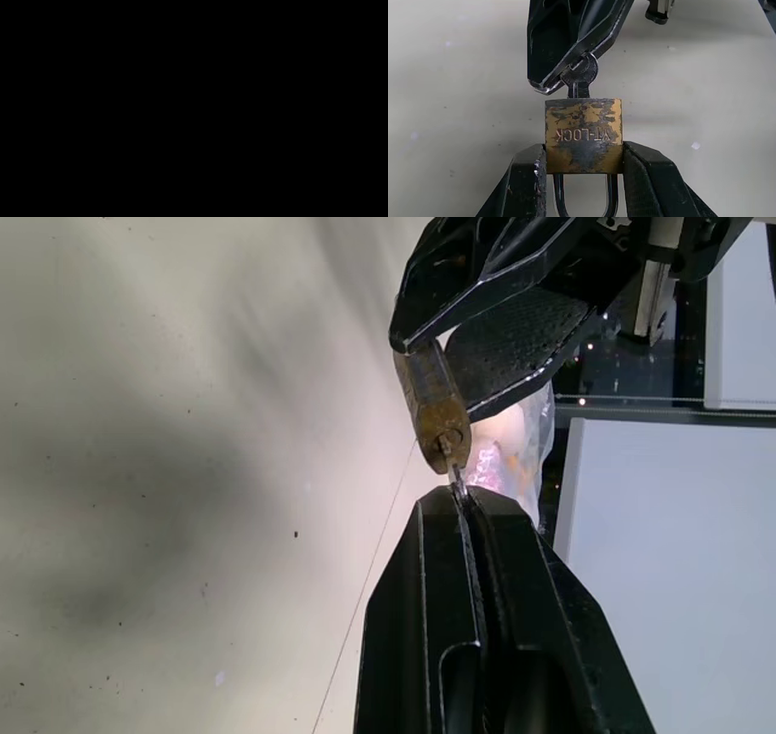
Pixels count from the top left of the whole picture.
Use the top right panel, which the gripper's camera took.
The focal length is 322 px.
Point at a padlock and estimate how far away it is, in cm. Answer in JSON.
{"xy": [582, 135], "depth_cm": 9.5}
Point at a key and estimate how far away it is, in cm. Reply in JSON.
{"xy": [579, 82], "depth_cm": 10.7}
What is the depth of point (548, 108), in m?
0.097
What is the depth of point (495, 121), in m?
0.207
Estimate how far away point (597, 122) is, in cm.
9.5
